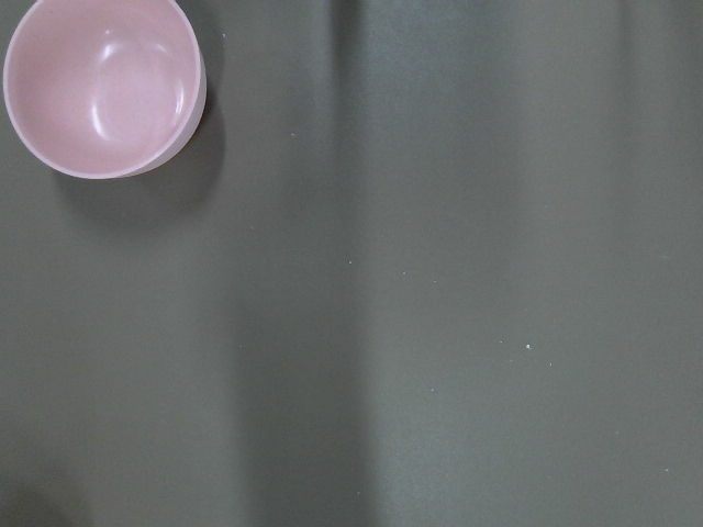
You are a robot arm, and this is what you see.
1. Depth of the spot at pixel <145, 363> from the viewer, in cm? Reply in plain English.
The spot at pixel <145, 363> appears at a camera distance of 37.7 cm.
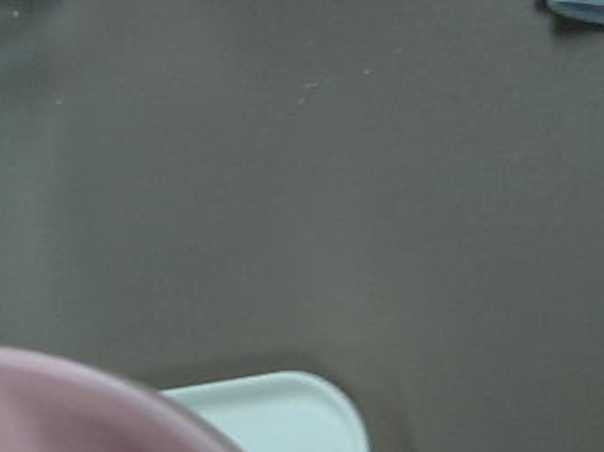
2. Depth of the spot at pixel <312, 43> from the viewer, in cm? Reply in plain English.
The spot at pixel <312, 43> appears at a camera distance of 40.2 cm.
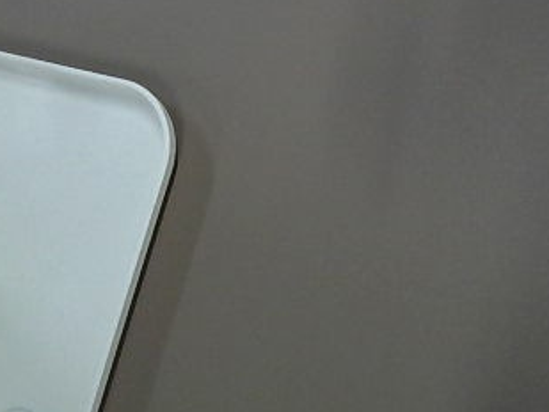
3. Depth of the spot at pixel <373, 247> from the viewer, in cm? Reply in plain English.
The spot at pixel <373, 247> appears at a camera distance of 34.1 cm.
